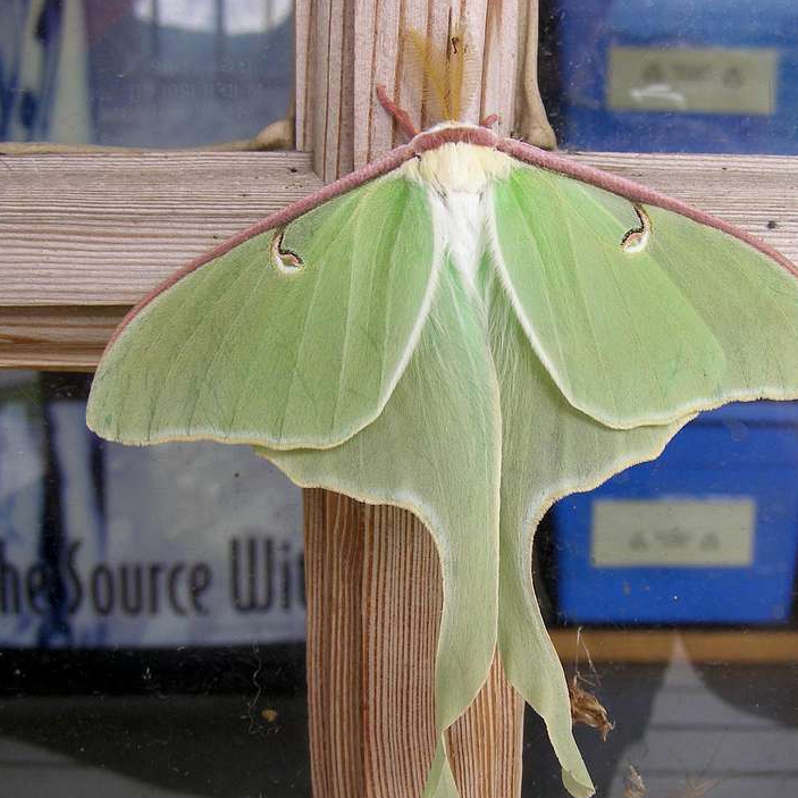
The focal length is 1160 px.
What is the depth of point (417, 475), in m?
0.95
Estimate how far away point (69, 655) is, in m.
1.51
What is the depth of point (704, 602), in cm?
152.7
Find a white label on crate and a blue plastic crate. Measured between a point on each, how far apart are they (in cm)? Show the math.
White label on crate: pixel (673, 532), depth ≈ 151.5 cm
Blue plastic crate: pixel (696, 523), depth ≈ 151.6 cm
Offset across the image ≈ 3.2 cm
Depth offset = 151.6 − 151.5 = 0.1 cm
Distance = √(offset across the image² + depth offset²) = √(3.2² + 0.1²) = 3.2 cm
